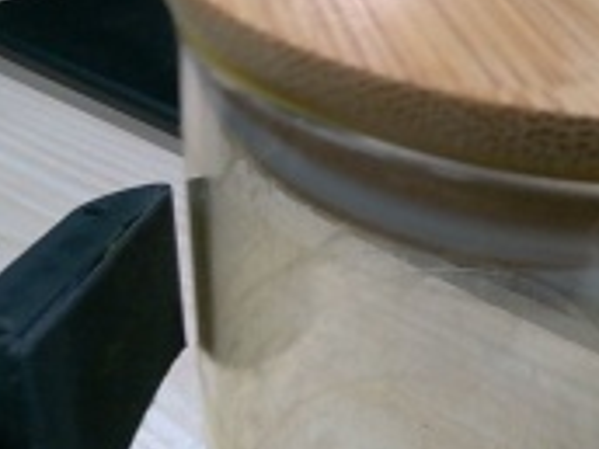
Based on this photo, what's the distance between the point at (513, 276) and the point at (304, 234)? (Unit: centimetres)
1.8 cm.

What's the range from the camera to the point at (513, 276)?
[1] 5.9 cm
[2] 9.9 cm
[1]

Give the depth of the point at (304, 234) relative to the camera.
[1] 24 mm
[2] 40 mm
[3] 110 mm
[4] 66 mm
[4]

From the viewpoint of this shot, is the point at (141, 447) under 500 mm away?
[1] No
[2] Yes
[2]

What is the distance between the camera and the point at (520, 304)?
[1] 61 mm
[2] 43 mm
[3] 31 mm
[1]

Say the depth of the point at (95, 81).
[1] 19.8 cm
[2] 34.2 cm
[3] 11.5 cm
[2]

